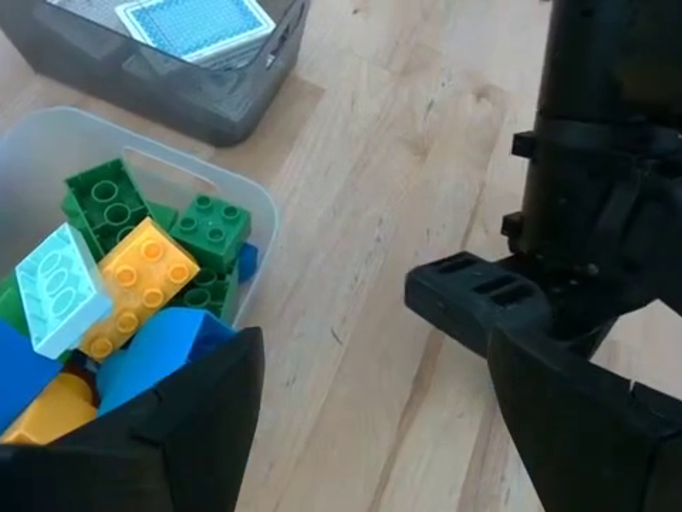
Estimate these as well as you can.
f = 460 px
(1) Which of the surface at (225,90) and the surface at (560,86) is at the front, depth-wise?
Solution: Looks like the surface at (560,86).
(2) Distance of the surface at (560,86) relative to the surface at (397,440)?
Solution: Estimated: 20.5 cm.
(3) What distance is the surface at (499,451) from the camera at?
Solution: 28.0 cm, roughly.
